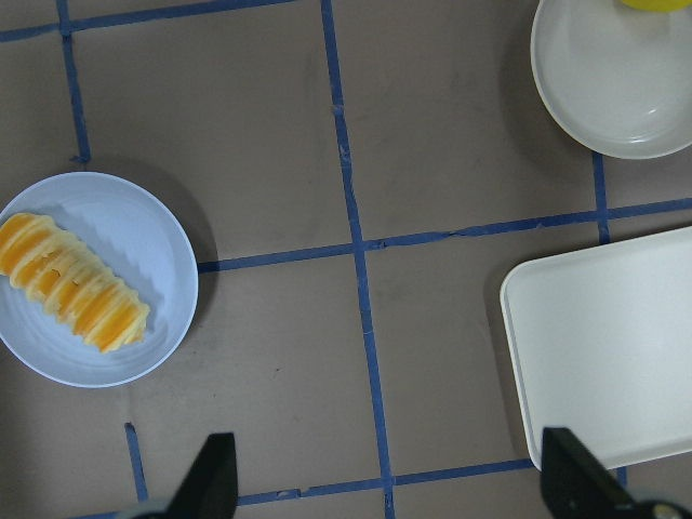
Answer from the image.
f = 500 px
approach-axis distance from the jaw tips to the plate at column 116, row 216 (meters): 0.33
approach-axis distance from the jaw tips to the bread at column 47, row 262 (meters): 0.28
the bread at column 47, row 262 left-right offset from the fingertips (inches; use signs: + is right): -11
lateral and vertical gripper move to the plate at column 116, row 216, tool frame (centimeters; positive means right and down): -23, -6
